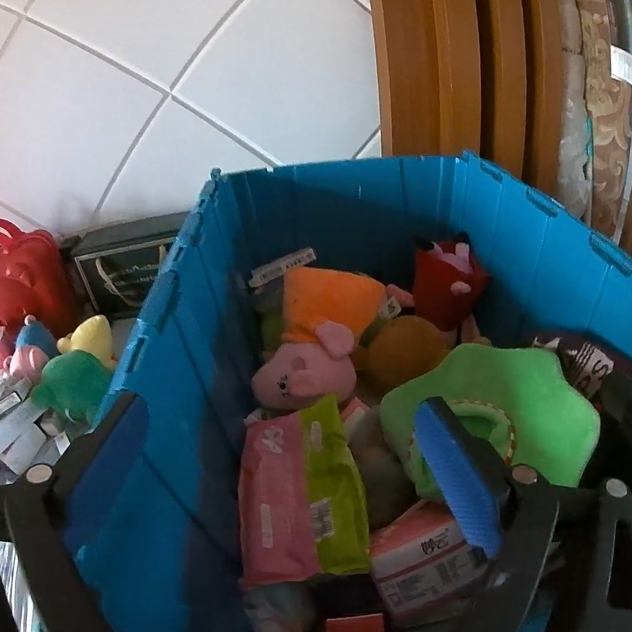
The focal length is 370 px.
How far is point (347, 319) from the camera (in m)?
0.419
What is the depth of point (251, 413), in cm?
39.0
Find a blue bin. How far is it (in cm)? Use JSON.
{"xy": [548, 251], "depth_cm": 31.4}
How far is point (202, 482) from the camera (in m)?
0.227
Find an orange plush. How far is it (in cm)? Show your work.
Pixel: (328, 304)
Endpoints: (282, 304), (381, 307)
Span in the image = √((381 - 282)² + (307 - 304)²) = 99 px
Real span ≈ 12.0 cm
Depth = focal length × real span / span in the image = 370 × 12.0 / 99 = 44.8 cm
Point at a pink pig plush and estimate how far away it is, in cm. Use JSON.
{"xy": [304, 377], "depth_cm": 38.3}
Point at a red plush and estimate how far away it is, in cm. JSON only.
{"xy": [448, 282], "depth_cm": 44.4}
